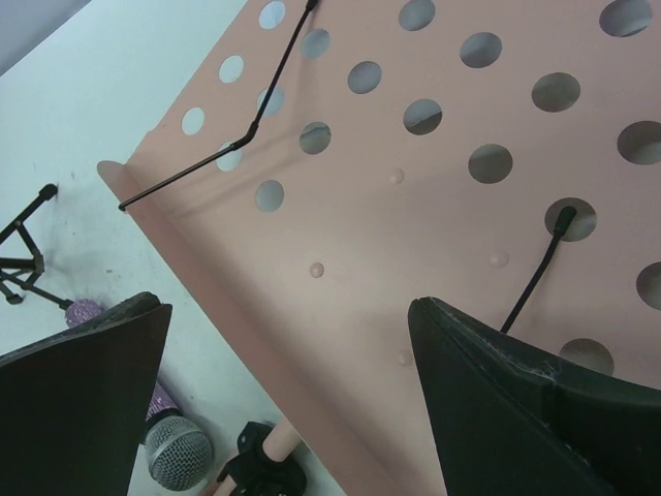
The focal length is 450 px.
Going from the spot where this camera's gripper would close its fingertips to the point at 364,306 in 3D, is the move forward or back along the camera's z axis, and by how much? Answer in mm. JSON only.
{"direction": "forward", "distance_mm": 88}

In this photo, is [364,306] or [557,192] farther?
[364,306]

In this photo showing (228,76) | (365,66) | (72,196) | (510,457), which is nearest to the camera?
(510,457)

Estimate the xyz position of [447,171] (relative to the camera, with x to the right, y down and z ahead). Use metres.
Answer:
(0.058, -0.038, 0.227)

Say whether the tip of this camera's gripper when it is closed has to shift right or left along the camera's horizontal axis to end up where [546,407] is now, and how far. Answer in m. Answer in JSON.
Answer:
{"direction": "right", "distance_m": 0.049}

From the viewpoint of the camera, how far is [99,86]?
1.710 ft

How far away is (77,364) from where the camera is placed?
85mm

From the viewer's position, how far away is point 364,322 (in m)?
0.235

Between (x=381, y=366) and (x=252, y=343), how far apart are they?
75 millimetres

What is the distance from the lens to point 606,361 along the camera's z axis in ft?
0.638

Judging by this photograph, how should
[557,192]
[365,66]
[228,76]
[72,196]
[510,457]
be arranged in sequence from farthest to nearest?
[72,196] > [228,76] > [365,66] > [557,192] > [510,457]

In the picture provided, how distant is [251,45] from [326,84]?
0.217ft

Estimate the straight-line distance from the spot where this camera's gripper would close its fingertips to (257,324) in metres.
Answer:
0.121

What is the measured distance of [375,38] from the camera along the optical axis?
0.829ft

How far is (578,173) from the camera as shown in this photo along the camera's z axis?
20.5 centimetres

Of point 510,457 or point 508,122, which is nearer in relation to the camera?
point 510,457

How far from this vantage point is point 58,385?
0.078 m

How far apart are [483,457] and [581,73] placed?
186 millimetres

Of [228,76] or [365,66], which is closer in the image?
[365,66]

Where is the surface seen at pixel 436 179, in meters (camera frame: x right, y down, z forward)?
(0.052, -0.034, 0.229)

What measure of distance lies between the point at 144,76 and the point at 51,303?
31.4 cm

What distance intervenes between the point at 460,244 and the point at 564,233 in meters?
0.044

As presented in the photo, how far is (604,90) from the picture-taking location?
206 mm

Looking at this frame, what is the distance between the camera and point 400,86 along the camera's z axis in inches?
9.56

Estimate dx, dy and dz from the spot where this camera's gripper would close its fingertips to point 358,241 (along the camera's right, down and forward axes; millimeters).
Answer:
(30, -22, 93)

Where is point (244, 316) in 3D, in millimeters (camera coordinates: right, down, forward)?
(-52, 41, 265)
